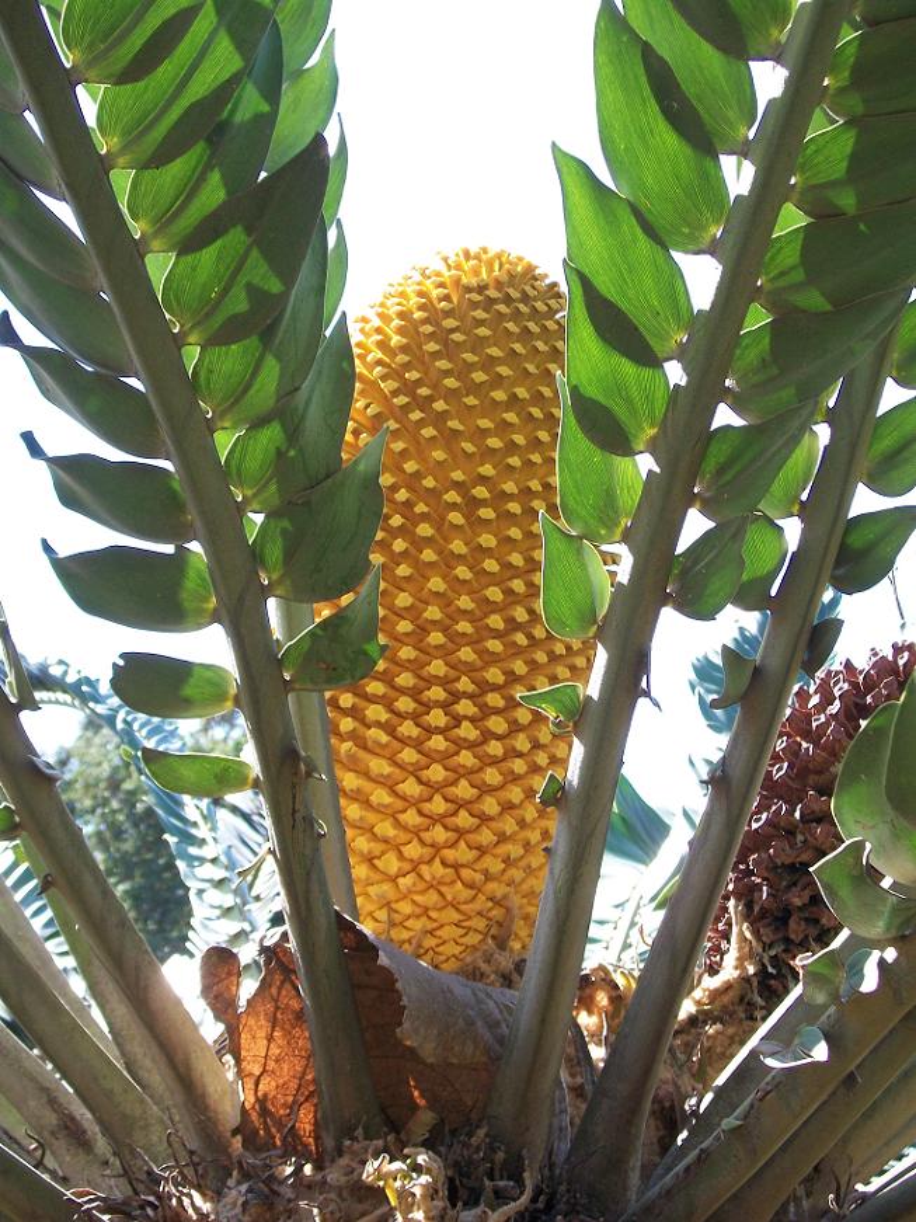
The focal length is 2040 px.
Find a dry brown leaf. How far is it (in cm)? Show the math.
Location: (399, 1031)
Edge pixels: (227, 1031), (564, 1102)
Size in pixels = sqrt((564 - 227)**2 + (1102 - 1031)**2) = 344 px
Real size ~ 19.3 cm
Distance from the camera = focal length * real size / size in pixels = 2040 * 19.3 / 344 = 114.5 cm
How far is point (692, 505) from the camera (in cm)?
110.3
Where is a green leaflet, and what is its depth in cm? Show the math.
Location: (212, 160)
Edge pixels: (145, 244), (279, 37)
Size in pixels = sqrt((279 - 145)**2 + (244 - 37)**2) = 247 px
Real size ~ 12.3 cm
Distance from the camera = focal length * real size / size in pixels = 2040 * 12.3 / 247 = 101.6 cm
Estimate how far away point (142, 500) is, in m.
1.055
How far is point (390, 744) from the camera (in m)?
1.295
